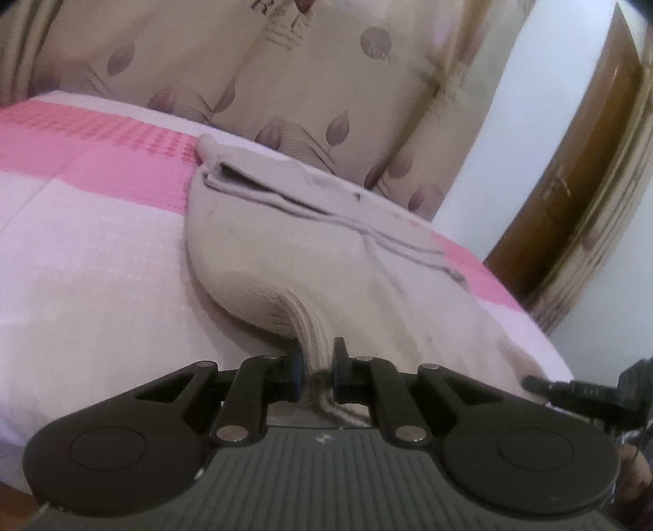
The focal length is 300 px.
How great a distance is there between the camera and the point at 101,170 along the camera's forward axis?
0.248 m

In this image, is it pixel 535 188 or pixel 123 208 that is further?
pixel 535 188

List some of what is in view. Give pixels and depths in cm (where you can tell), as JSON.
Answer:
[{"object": "beige garment", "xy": [286, 229], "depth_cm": 29.8}, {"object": "bed", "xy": [82, 266], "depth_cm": 14.7}, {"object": "pink band", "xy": [102, 151]}, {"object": "wooden door", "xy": [580, 172]}, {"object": "patterned curtain", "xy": [286, 82], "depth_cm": 53.9}]

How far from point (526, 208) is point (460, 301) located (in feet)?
2.715

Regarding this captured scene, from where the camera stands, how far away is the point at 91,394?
9.6 cm

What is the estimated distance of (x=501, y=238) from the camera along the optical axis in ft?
3.279

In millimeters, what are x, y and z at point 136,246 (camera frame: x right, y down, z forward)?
(-133, -19, 190)

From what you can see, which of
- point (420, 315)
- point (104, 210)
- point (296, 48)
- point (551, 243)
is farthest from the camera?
point (551, 243)

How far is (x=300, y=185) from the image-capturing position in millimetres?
428

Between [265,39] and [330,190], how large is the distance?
12.47 inches

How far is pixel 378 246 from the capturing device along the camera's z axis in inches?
15.71

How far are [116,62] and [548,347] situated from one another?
1103 millimetres

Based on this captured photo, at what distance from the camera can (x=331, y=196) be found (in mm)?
462

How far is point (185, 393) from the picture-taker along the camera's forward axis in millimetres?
73

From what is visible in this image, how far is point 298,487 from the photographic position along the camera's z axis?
0.146 feet

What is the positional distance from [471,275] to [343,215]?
1.219 feet

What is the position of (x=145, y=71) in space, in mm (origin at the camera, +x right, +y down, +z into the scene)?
(-358, -407, 439)

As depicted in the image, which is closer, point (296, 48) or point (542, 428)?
point (542, 428)
